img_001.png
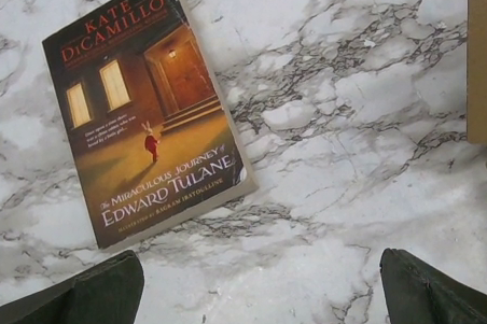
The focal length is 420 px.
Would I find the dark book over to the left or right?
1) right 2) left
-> 2
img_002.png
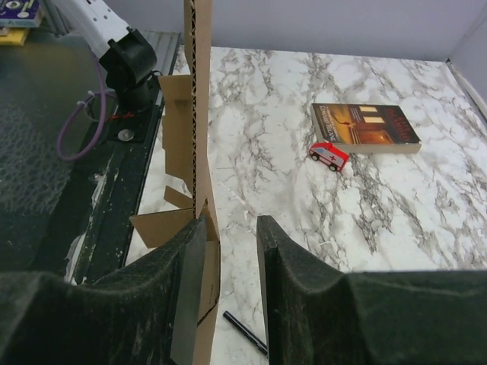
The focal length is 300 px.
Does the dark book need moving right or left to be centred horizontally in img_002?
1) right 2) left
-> 2
